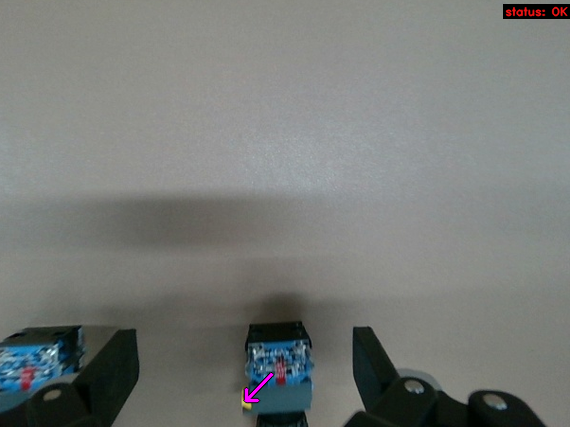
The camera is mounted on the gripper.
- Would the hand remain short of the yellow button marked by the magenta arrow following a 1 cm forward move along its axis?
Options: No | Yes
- Yes
